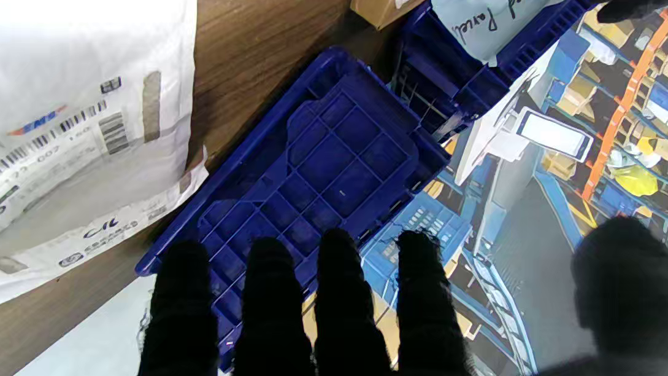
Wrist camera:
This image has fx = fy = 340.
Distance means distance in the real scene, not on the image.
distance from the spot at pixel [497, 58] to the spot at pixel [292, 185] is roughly 26.0 cm
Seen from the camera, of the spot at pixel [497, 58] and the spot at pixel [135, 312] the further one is the spot at pixel [135, 312].
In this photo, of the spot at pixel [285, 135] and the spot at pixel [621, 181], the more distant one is the spot at pixel [621, 181].
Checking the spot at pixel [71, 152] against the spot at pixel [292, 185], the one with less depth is the spot at pixel [71, 152].
